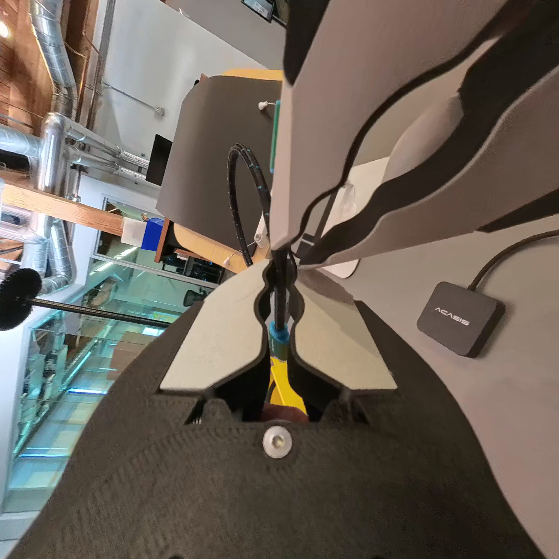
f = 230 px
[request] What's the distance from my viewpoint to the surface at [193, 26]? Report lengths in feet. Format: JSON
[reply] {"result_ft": 11.8}
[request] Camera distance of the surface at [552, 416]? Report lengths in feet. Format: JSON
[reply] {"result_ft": 0.6}
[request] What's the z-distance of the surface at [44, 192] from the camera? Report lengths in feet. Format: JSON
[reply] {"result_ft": 7.6}
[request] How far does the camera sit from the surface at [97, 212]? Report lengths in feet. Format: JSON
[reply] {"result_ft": 7.8}
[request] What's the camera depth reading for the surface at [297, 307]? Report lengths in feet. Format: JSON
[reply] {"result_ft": 0.3}
